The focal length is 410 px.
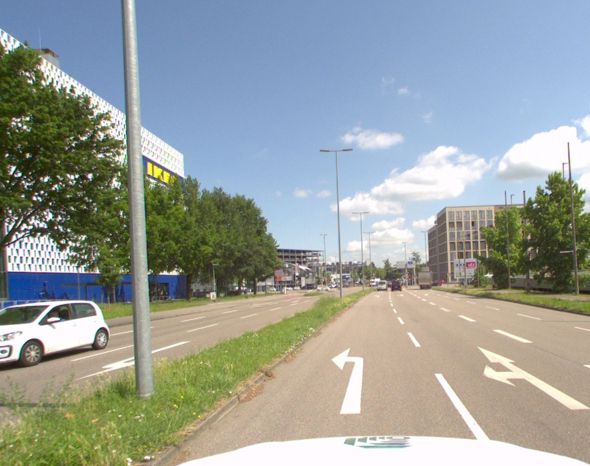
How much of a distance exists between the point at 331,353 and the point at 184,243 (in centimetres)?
3915

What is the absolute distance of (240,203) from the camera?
7930 centimetres

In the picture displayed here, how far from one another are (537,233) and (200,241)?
3427 centimetres

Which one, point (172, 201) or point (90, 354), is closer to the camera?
point (90, 354)

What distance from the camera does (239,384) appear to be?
5848 millimetres

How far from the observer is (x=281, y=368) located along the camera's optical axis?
7.62 m

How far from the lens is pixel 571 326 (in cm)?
1246

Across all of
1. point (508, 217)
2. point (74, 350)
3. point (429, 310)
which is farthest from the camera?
point (508, 217)

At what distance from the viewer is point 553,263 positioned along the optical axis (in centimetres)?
3103

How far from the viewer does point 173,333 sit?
657 inches

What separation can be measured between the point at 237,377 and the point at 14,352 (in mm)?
6932

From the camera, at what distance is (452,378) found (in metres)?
5.99

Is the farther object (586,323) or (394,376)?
(586,323)

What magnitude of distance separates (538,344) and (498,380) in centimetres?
420

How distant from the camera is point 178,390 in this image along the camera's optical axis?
5.14 meters

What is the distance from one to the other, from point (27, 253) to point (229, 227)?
82.2 feet

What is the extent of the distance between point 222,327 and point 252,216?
2436 inches

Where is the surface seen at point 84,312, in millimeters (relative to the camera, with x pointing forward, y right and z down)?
(12420, -5694, 2269)

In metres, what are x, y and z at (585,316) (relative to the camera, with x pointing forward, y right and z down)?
(15.72, 12.84, 3.57)

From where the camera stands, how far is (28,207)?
21.7 m

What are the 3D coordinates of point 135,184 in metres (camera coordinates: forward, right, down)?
(5.48, -1.85, -0.55)

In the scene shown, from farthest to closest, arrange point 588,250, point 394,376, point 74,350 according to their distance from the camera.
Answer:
point 588,250 > point 74,350 > point 394,376

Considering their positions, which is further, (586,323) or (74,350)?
(586,323)
